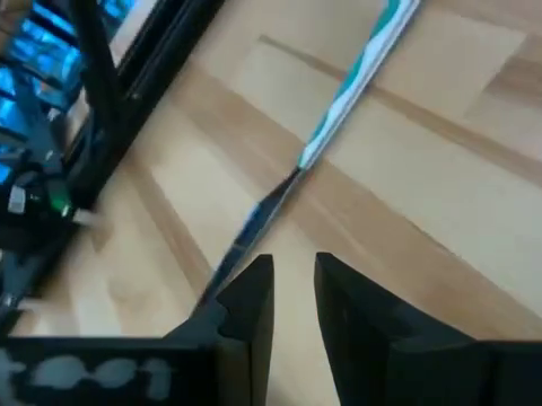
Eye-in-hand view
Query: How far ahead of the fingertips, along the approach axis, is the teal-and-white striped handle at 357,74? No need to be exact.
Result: 11 cm
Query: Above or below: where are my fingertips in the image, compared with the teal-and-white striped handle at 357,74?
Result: below
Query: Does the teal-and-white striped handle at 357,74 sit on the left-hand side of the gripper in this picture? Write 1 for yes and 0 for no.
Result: 0
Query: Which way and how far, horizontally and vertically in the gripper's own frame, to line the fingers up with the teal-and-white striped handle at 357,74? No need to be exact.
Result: right 4 cm, up 6 cm
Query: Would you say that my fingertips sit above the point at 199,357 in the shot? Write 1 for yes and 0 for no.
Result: 1
